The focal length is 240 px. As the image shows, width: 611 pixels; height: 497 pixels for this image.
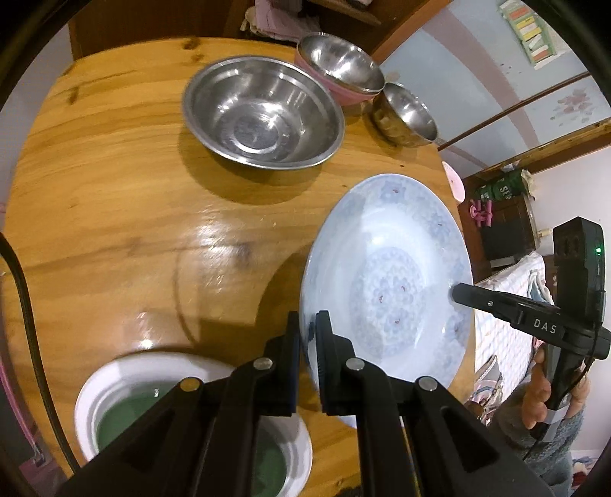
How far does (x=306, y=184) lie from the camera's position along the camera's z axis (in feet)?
0.78

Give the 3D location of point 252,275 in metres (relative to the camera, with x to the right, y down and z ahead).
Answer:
(-0.045, 0.015, 0.202)

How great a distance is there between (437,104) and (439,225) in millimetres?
920

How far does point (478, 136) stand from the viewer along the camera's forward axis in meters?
0.92

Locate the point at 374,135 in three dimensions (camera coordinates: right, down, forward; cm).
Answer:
(10.2, -17.8, 29.9)

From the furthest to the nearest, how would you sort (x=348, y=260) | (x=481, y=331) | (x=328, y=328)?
(x=481, y=331)
(x=348, y=260)
(x=328, y=328)

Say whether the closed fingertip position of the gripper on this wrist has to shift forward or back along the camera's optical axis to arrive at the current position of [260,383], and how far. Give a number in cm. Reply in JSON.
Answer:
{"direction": "back", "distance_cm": 6.0}

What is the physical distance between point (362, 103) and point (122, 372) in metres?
0.44

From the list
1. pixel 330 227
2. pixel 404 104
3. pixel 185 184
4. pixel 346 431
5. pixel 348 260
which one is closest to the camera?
pixel 330 227

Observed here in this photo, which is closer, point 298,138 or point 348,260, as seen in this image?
point 348,260

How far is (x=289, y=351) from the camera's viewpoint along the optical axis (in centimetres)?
8.8

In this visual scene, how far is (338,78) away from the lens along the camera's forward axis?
19.8 centimetres

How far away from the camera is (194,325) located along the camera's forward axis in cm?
17.4

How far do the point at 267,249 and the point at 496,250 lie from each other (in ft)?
7.45

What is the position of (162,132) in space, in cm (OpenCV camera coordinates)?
(-14.3, -12.7, 18.1)

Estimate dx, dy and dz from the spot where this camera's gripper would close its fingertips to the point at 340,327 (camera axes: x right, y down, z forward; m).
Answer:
(0.024, 0.009, 0.014)

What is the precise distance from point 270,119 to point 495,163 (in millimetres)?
1933

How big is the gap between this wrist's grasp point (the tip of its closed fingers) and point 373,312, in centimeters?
5.5

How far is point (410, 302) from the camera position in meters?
0.17

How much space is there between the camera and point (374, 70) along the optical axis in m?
0.23

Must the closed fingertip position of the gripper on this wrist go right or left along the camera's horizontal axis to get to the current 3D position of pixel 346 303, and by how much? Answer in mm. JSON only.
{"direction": "right", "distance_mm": 28}

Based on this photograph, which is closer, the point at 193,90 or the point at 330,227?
the point at 330,227

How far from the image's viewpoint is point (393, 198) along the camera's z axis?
15.4 centimetres

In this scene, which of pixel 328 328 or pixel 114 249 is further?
pixel 114 249

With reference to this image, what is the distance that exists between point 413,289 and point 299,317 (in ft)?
0.35

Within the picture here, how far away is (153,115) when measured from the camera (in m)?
0.18

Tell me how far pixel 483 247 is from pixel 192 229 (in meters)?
2.34
